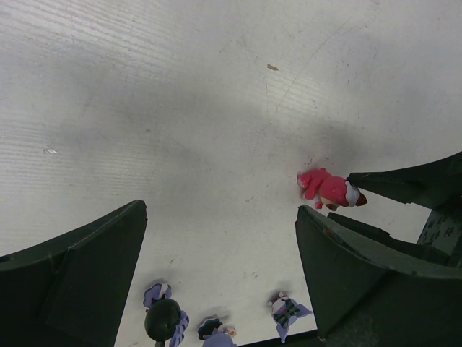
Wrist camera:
the pink toy @ 330,191 depth (from camera): 28 centimetres
fingertip-to-pink toy @ 330,191 lateral offset: 11 centimetres to the right
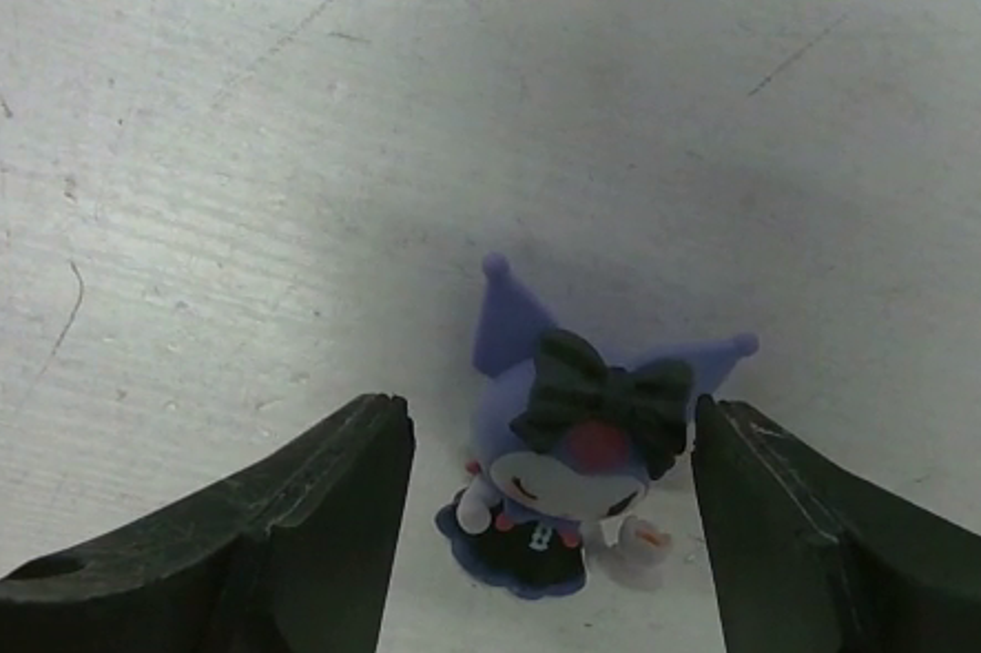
the purple toy @ 581,432 depth (from camera): 15 centimetres
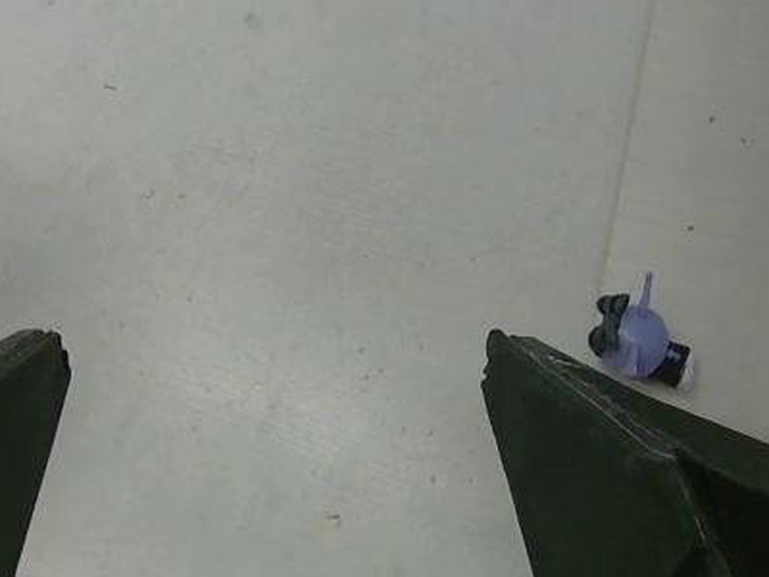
the purple figurine @ 631,341 depth (from camera): 36 centimetres
